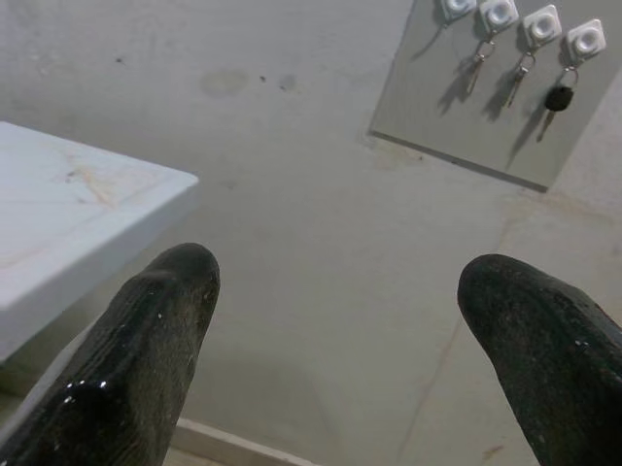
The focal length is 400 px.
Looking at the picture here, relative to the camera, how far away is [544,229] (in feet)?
2.121

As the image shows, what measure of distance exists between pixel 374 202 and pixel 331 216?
0.079 meters

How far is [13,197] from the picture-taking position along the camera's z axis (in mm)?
402

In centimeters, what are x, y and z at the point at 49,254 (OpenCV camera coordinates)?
(-22.5, 1.6, 33.0)

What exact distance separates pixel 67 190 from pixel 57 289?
0.178 metres

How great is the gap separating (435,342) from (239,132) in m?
0.530

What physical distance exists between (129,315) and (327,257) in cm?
65.7

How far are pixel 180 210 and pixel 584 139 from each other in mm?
604

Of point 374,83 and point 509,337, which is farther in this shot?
point 374,83

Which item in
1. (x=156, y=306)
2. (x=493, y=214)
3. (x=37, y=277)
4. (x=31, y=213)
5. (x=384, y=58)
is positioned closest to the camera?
(x=156, y=306)

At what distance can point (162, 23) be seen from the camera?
616mm

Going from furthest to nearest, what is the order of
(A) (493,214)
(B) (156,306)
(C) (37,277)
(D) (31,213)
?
(A) (493,214) > (D) (31,213) > (C) (37,277) > (B) (156,306)

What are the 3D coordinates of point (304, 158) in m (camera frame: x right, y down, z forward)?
(-0.017, -0.128, 0.659)

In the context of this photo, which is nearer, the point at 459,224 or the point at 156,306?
the point at 156,306

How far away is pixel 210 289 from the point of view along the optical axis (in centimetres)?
9.6

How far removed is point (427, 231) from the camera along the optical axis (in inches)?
26.59

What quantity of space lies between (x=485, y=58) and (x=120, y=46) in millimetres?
574

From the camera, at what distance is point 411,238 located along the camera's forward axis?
68.4cm

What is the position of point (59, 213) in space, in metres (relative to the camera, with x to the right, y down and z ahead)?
(-0.261, -0.023, 0.399)

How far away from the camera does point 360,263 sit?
71.5cm

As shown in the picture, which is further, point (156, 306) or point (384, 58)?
point (384, 58)

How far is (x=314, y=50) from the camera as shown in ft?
1.954

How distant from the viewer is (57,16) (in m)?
0.638
